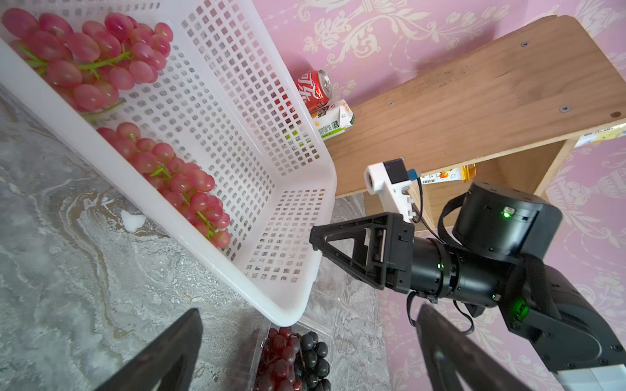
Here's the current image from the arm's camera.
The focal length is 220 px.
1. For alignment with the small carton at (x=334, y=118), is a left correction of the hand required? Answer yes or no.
no
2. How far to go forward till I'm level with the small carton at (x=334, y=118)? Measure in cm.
Close to 37.5cm.
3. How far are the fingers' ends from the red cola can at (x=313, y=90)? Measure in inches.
The red cola can at (x=313, y=90) is 15.2in away.
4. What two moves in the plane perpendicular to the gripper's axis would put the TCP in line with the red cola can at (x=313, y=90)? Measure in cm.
Move 0.6cm to the right and 6.2cm up.
